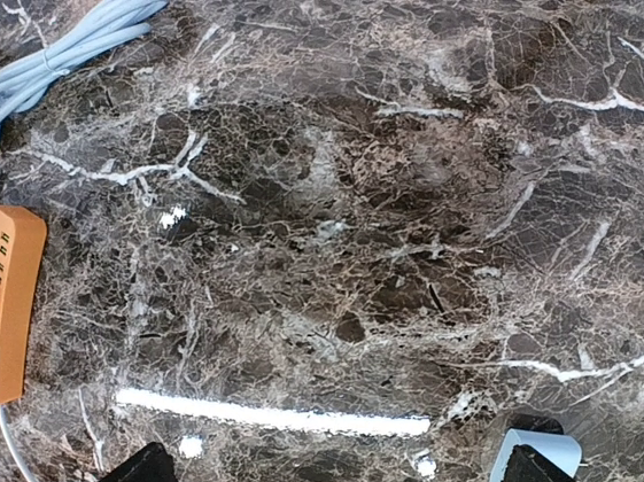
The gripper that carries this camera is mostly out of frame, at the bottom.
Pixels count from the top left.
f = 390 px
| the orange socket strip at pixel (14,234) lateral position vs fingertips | 219 mm to the left |
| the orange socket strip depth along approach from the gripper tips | 130 mm |
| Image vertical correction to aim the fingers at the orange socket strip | Up |
